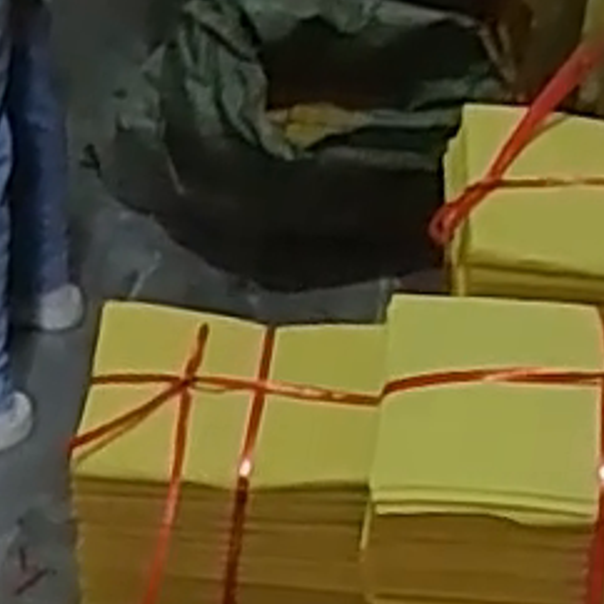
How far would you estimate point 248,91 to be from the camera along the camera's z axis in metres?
1.891

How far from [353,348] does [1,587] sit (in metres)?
1.115

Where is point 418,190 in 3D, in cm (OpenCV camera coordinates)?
(15.7, -14.9, 197.5)

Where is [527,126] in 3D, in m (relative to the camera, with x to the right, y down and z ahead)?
(0.100, -0.077, 0.648)

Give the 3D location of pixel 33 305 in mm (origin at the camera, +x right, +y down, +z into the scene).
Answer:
(-366, 6, 1997)

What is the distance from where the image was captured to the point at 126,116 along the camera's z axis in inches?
92.47

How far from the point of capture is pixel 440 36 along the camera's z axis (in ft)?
6.595

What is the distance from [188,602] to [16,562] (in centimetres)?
111.0

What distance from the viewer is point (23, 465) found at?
179.0 centimetres

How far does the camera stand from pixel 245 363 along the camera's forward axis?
0.712m

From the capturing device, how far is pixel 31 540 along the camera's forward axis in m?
1.761

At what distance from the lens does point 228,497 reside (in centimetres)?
65.8

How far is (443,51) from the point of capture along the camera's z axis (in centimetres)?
200.4

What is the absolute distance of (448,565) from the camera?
0.512m
